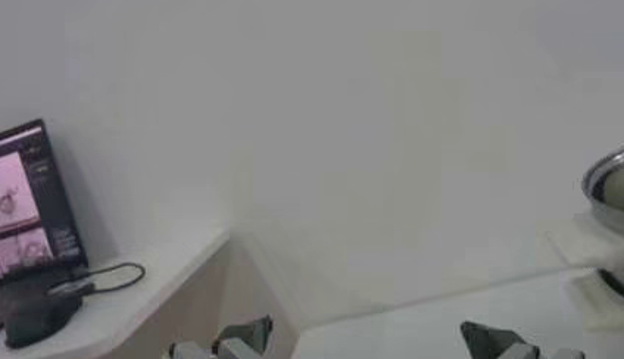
1. How much distance separates the camera from the surface at (256, 50) (inches)? No need to be exact.
29 in.
2. Find the distance between the surface at (545, 116) and the camera. (Unit: inches) No need to be exact.
Somewhere near 26 in.
3. Measured from the camera, is the surface at (127, 281) farther than the surface at (246, 305)? Reply YES or NO.
NO
4. Out of the surface at (539, 24) and the surface at (286, 211), which is closer in?
the surface at (539, 24)
5. Looking at this photo, what's the depth of the surface at (93, 252) (inches)? No need to be exact.
35 in.
